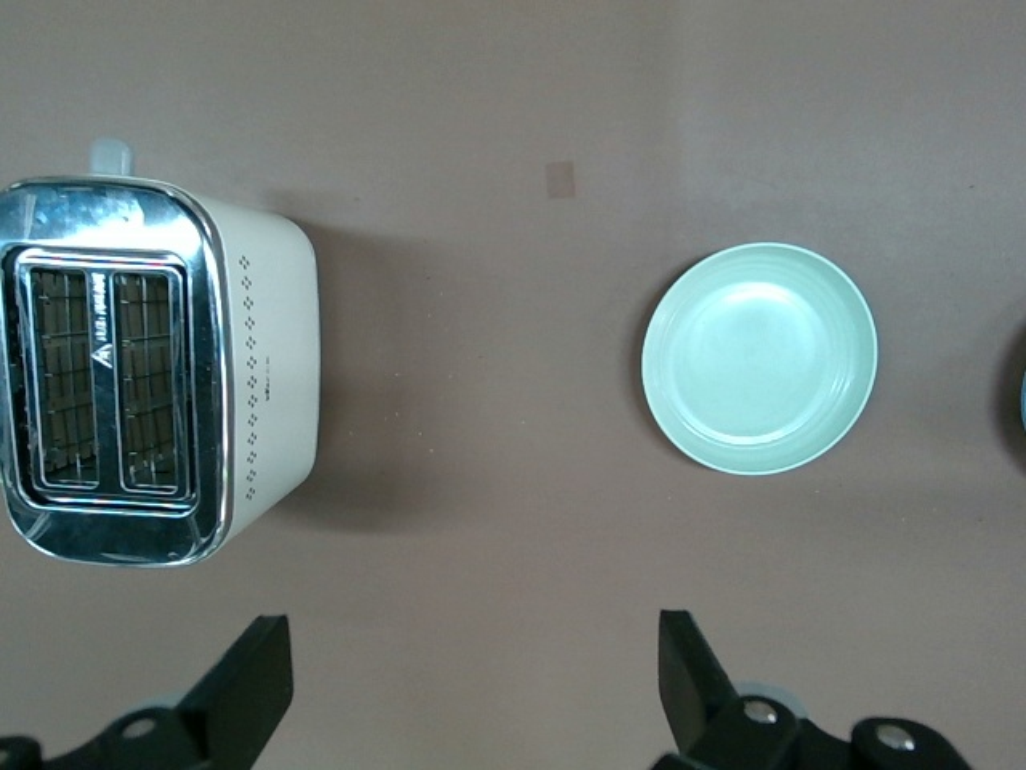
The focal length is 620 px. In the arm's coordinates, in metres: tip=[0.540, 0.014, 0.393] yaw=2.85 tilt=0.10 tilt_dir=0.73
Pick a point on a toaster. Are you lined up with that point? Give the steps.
Toaster: at (153, 369)
Where the gripper would land: (529, 384)
Offset right in the picture ≈ -0.249 m
Offset up in the picture ≈ 0.037 m
Picture right, in the arm's axes = (cos(yaw), sin(yaw)) = (cos(2.85), sin(2.85)) = (-0.958, 0.287)
Picture up, in the arm's axes = (-sin(yaw), cos(yaw)) = (-0.287, -0.958)
Move = offset right × picture right + offset up × picture up = -0.249 × (-0.958, 0.287) + 0.037 × (-0.287, -0.958) = (0.228, -0.107) m
Target = tip + move = (0.540, 0.014) + (0.228, -0.107) = (0.768, -0.093) m
Length of the move = √(0.228² + (-0.107)²) = 0.252 m
Lined up (within 0.02 m)? 0.252 ≥ 0.02, so no
